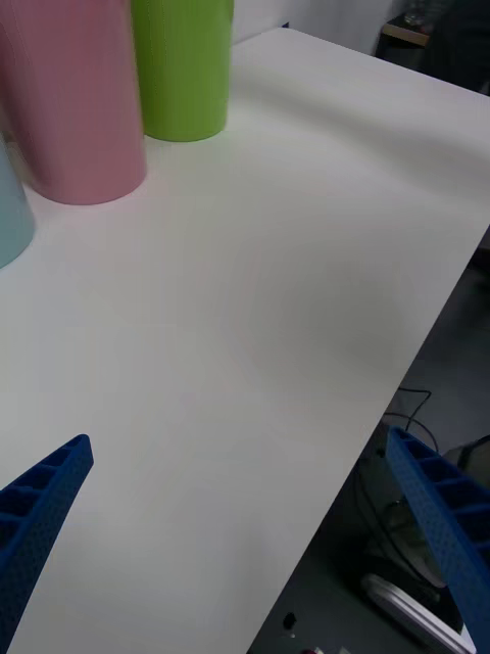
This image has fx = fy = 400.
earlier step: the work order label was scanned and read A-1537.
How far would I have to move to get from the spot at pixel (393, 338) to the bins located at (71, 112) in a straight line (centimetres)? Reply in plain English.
My estimate is 39.2 cm.
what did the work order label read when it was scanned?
the work order label read A-1537.
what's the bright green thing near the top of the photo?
it's a smooth, rounded object that looks like a cup or some other container.
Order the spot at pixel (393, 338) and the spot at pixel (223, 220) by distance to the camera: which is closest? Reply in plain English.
The spot at pixel (393, 338) is nearer.
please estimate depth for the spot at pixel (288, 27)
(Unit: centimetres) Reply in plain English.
97.9 cm or so.
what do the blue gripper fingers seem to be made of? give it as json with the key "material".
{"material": "plastic"}
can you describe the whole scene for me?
a gripper with two blue ribbed fingers is over a mostly empty white table. three smooth, rounded containers in light blue, pink and green stand together at the upper left. past the table's edge there's a dark floor with some cables and other clutter.
